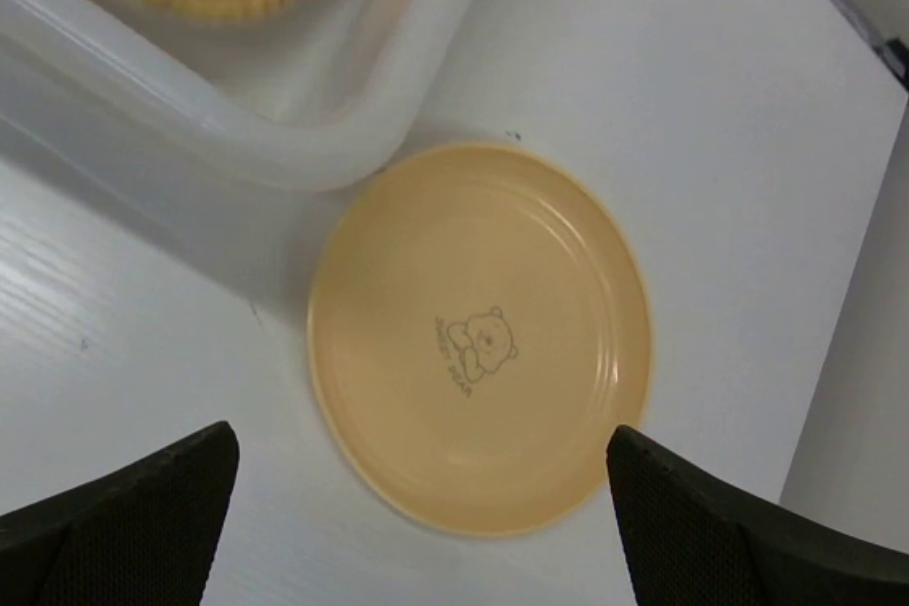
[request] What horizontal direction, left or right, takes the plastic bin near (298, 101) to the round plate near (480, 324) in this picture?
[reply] right
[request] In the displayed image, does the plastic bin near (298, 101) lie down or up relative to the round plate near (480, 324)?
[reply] up
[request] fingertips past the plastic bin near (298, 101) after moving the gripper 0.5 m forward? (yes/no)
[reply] yes
